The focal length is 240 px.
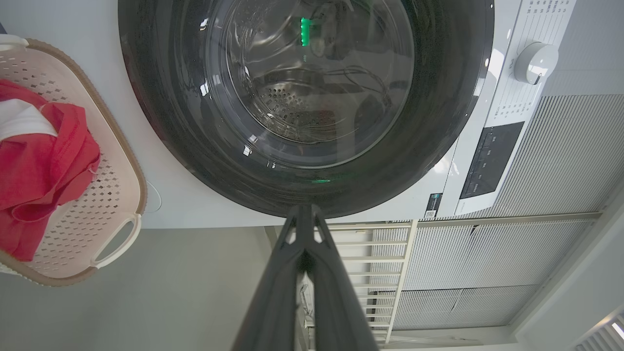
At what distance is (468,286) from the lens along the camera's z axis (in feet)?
6.383

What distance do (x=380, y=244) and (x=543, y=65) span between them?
63.01 inches

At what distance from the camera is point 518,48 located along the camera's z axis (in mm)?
311

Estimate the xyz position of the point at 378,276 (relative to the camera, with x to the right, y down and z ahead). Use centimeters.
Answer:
(55.1, 75.6, 196.6)

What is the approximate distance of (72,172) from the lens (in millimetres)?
306

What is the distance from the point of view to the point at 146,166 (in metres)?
0.453

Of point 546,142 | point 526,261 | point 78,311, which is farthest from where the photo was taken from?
point 526,261

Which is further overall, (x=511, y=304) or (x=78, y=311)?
(x=511, y=304)

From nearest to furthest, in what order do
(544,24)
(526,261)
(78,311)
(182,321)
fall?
(544,24), (78,311), (182,321), (526,261)

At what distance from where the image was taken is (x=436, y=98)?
0.340 meters

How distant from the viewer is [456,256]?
5.820ft

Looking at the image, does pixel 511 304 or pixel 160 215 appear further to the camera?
pixel 511 304

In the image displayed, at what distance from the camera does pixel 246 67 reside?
1.235 ft

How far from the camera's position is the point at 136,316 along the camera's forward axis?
1.988 ft

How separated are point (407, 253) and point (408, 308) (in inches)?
30.95

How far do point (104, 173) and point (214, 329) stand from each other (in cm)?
93.1

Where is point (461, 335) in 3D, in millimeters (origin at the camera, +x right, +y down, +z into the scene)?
(1480, 1488, 2271)

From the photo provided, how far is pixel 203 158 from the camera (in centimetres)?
40.7

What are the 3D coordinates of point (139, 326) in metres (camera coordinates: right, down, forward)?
(-0.473, 0.384, 0.616)

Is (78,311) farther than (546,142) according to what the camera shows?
No

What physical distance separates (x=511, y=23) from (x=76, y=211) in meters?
0.773

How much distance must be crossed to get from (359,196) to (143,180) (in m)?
0.418

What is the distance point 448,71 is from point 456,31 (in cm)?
4.8
